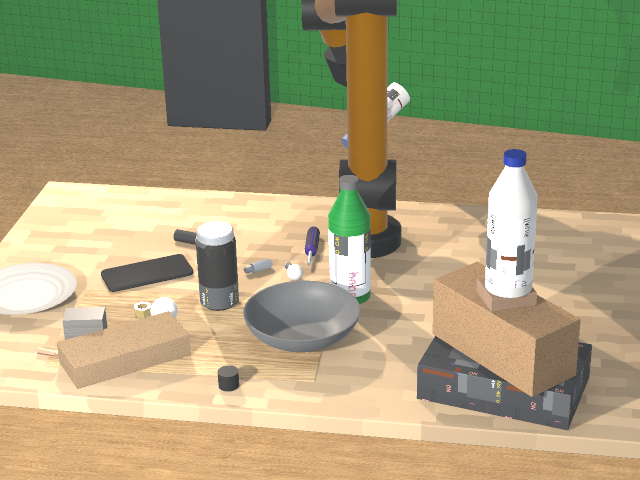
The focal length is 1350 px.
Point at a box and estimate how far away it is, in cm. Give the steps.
Position in the image: (508, 335)
Edge pixels: (433, 289), (576, 369)
Apparent span = sqrt((576 - 433)**2 + (369 - 289)**2) = 164 px
Real span ~ 23.2 cm
Distance = focal length * real span / apparent span = 1350 * 23.2 / 164 = 191.0 cm
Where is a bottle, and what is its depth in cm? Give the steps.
Position in the image: (511, 229)
Edge pixels: (507, 297), (516, 149)
Apparent span = sqrt((516 - 507)**2 + (297 - 149)**2) = 148 px
Real span ~ 20.8 cm
Distance = focal length * real span / apparent span = 1350 * 20.8 / 148 = 189.7 cm
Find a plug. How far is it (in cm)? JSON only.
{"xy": [258, 266], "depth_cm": 226.7}
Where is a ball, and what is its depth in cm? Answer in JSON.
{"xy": [164, 306], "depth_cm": 210.8}
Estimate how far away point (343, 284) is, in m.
2.157
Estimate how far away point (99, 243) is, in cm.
237.9
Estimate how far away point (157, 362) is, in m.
2.027
